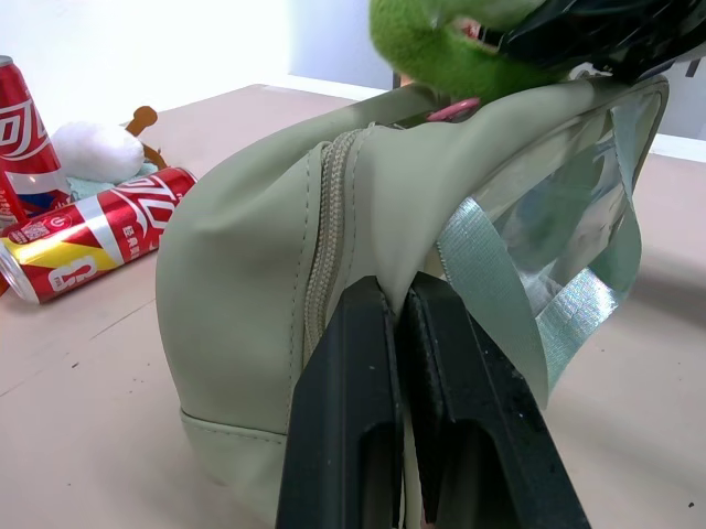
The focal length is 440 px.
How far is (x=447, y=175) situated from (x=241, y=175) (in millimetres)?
59

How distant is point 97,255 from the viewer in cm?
29.9

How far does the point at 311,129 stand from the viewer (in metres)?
0.133

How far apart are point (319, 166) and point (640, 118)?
155 mm

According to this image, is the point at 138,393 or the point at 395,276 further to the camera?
the point at 138,393

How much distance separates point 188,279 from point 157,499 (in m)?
0.122

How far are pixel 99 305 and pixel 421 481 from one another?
0.295 m

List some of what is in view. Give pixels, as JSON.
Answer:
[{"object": "pinkish ring", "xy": [455, 109]}]

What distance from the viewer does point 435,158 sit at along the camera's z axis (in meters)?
0.105

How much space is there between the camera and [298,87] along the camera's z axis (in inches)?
32.00

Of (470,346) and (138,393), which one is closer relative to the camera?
(470,346)

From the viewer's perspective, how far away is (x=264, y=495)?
14.1 cm

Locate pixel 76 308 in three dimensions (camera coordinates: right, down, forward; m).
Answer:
(-0.190, 0.030, 0.296)

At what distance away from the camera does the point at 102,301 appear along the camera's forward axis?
0.989 feet

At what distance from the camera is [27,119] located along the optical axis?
30.9cm

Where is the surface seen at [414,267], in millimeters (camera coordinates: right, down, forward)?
(13, 1, 91)

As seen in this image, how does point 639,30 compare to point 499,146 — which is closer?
point 499,146

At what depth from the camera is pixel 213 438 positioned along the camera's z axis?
0.465 ft
